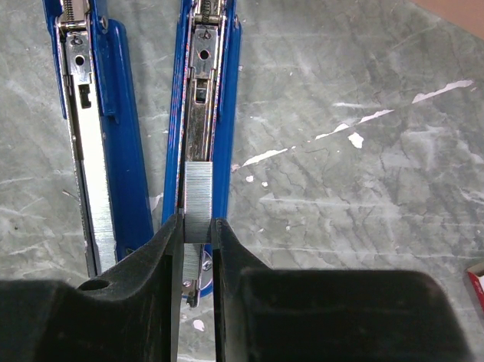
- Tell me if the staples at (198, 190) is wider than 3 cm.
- no
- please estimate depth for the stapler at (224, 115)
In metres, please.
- It's roughly 0.167 m from the lens.
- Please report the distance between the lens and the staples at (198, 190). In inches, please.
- Close to 6.0 in.
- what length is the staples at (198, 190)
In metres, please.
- around 0.038 m
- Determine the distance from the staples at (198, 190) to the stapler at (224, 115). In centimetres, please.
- ~4.3 cm
